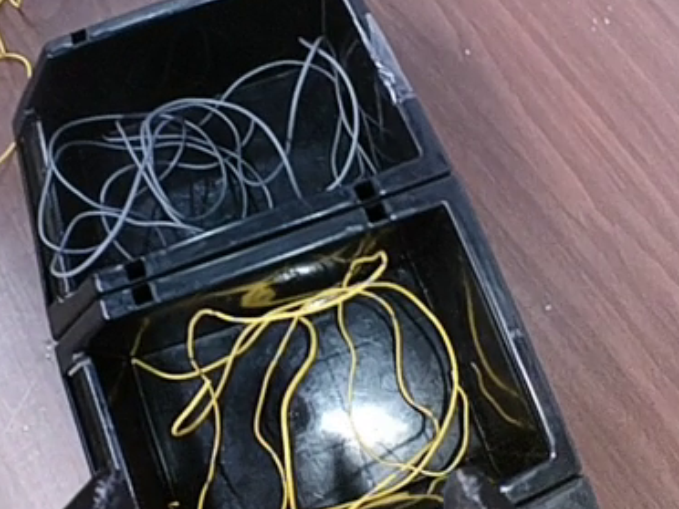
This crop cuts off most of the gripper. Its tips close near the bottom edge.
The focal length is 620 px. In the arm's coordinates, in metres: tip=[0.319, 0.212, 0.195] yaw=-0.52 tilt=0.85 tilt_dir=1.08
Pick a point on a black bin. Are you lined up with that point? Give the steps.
Black bin: at (188, 46)
Spot straight below the gripper: (304, 469)
Error right in the image ≈ -0.048 m
Error up in the image ≈ 0.188 m
Image right, in the arm's axes = (cos(yaw), sin(yaw)) = (cos(-0.52), sin(-0.52)) = (0.868, -0.497)
Image up, in the arm's axes = (-sin(yaw), cos(yaw)) = (0.497, 0.868)
Move = error right × image right + error up × image up = -0.048 × (0.868, -0.497) + 0.188 × (0.497, 0.868) = (0.052, 0.187) m
Target = tip + move = (0.319, 0.212) + (0.052, 0.187) = (0.371, 0.399) m
Length of the move = √(0.052² + 0.187²) = 0.194 m
Lined up (within 0.02 m)? 0.194 ≥ 0.02, so no
